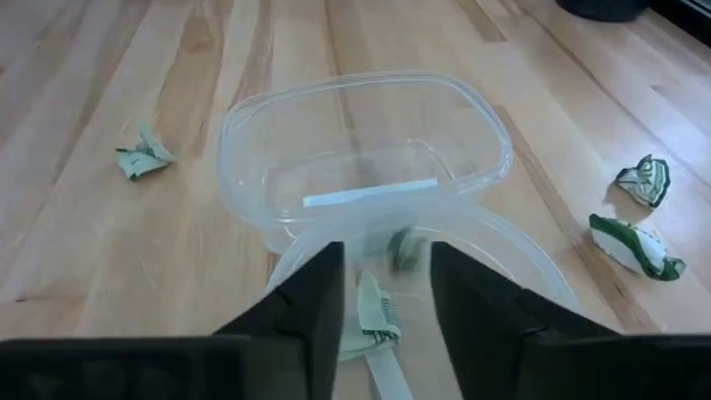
Is pixel (x=485, y=19) in excess of 800 millimetres from the lens? True or false? False
Is pixel (x=53, y=342) in excess of 60 millimetres from the lens? True or false? False
Is pixel (x=384, y=202) in excess of 300 millimetres from the lens? True or false? False
Is pixel (x=409, y=271) in excess of 92 millimetres from the lens? True or false? True
